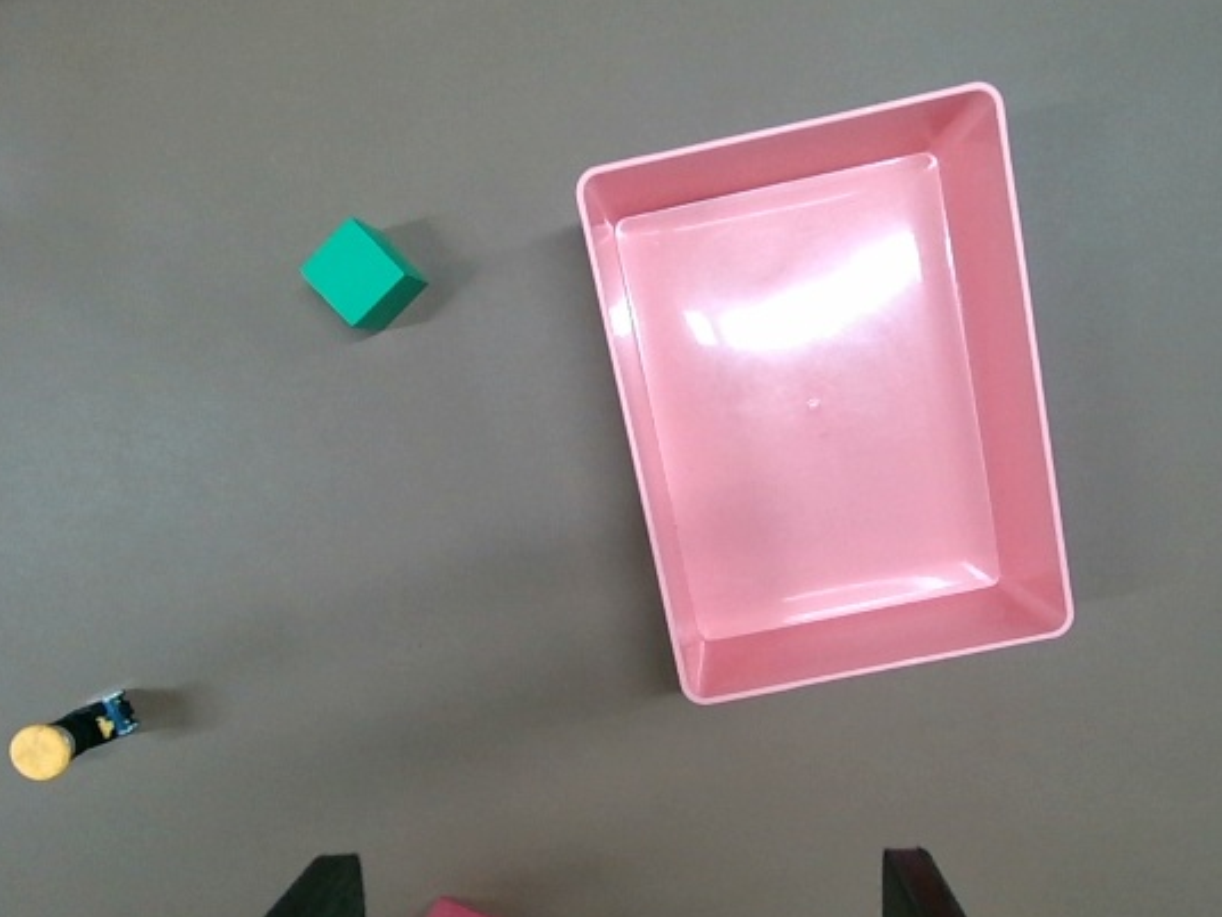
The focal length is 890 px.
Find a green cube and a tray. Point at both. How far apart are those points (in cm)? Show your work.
Green cube: pixel (354, 270), depth ~ 55.4 cm
Tray: pixel (817, 309), depth ~ 60.0 cm
Gap in the image plane ~ 29.9 cm
Depth gap = 60.0 - 55.4 = 4.6 cm
Straight-line distance = sqrt(gap in the image plane**2 + depth gap**2) = sqrt(29.9**2 + 4.6**2) = 30.3 cm
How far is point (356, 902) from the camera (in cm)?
14.7
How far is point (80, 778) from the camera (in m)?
0.678
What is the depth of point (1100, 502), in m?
0.618
